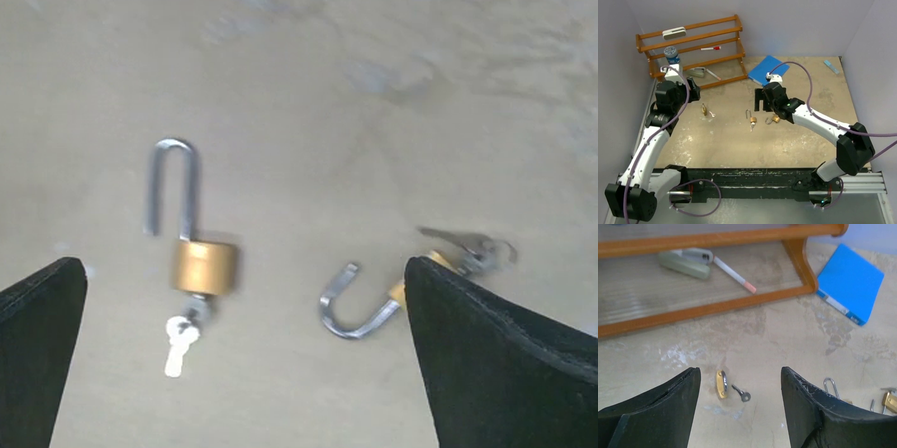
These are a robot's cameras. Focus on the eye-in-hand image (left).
* **the inserted key @ 179,343 sideways correction:** 3.7 cm left
* **the inserted key @ 179,343 along-axis offset from the jaw tips:** 5.0 cm
